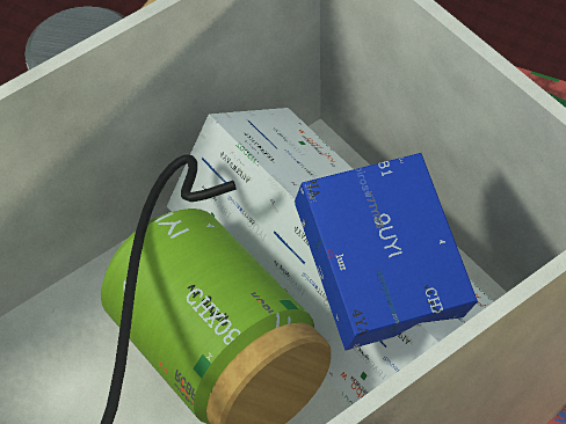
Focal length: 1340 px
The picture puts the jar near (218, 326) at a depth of 67.5 cm.
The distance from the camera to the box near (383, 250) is 67.6 cm.
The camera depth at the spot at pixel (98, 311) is 79.7 cm.
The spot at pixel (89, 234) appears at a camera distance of 80.0 cm.
